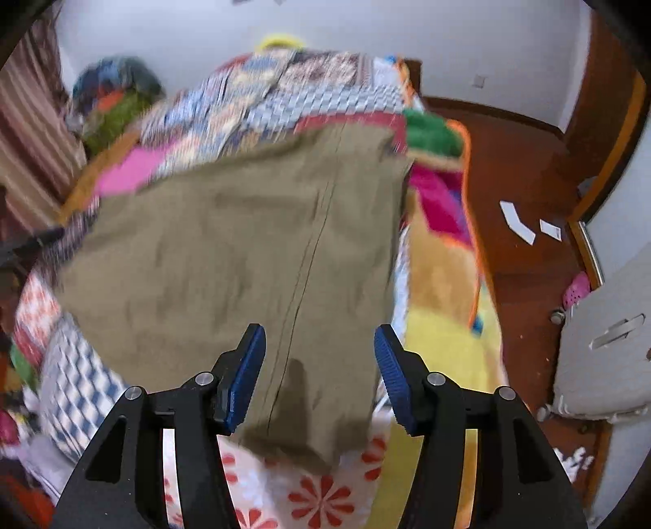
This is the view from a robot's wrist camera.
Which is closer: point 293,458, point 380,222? That's point 293,458.
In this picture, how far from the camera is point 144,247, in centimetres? Point 144,247 sits about 21.3 centimeters away.
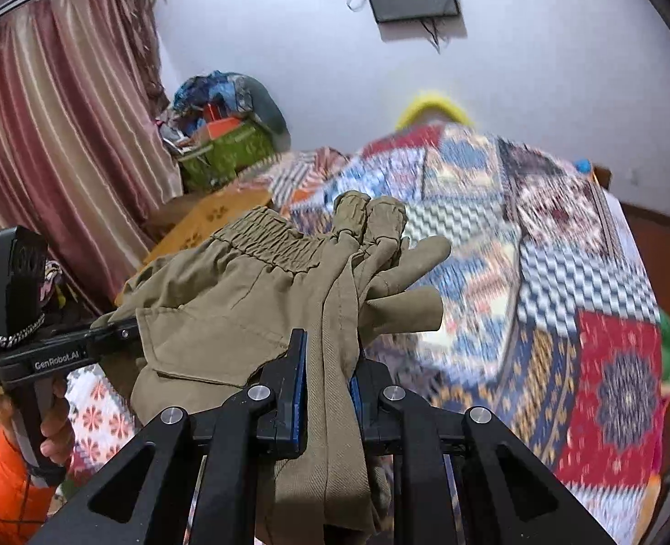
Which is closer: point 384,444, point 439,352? That's point 384,444.
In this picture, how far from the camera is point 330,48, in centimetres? Point 330,48 sits about 110.5 centimeters away.
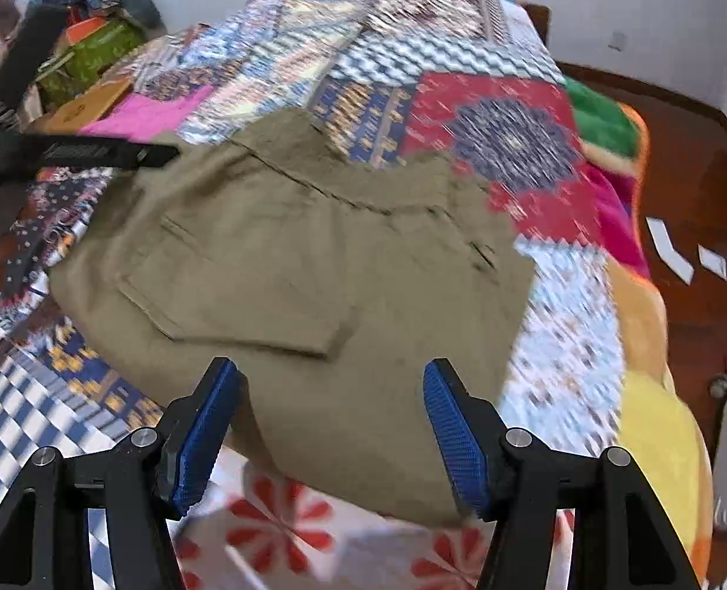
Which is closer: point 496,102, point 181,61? That's point 496,102.
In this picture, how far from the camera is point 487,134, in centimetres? Point 487,134 sits about 27.2 centimeters away.
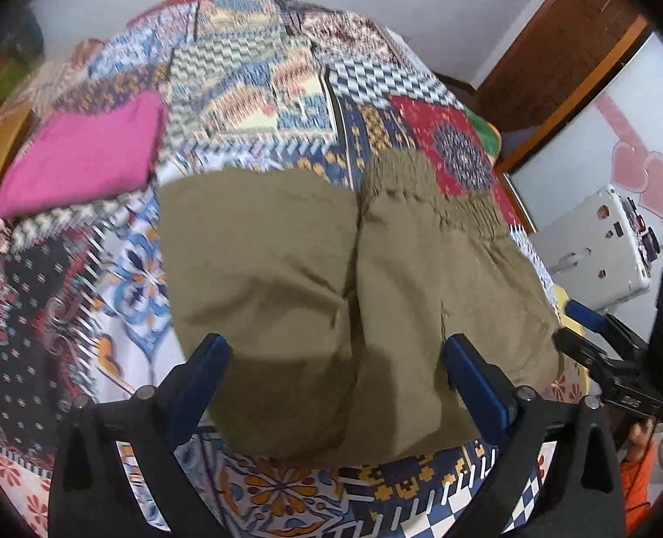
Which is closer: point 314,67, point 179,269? That's point 179,269.
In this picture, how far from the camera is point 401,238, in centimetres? Point 401,238 sits about 13.6 centimeters away.
